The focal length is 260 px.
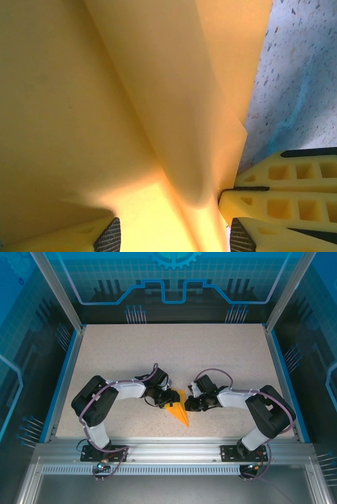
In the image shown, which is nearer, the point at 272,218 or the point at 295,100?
the point at 272,218

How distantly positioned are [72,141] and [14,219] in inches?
1.02

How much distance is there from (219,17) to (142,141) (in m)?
0.046

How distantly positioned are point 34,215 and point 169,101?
4.9 centimetres

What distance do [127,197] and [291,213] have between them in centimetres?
7.1

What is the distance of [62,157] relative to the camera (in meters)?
0.067

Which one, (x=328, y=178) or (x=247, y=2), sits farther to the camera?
(x=328, y=178)

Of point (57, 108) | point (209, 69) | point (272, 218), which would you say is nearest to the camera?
point (57, 108)

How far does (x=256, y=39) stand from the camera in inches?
3.90

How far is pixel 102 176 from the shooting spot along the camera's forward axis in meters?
0.078

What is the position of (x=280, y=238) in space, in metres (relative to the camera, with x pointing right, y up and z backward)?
(0.031, -0.031, -0.070)

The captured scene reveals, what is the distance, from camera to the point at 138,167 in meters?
0.086

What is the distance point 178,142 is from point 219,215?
6.4cm

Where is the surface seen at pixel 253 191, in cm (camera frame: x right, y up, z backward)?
(4.1, -3.2, -12.3)

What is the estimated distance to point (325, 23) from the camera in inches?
5.15

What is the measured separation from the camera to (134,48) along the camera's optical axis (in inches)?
2.52

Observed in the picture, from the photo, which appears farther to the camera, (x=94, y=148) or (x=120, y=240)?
(x=120, y=240)

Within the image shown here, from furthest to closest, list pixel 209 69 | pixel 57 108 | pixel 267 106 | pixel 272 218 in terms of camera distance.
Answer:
1. pixel 267 106
2. pixel 272 218
3. pixel 209 69
4. pixel 57 108

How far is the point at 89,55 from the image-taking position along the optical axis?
61 mm

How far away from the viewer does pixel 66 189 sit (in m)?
0.072

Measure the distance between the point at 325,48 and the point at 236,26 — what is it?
86 millimetres

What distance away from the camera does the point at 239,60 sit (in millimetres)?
97

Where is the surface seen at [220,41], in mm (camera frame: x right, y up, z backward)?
(17, 28, -86)
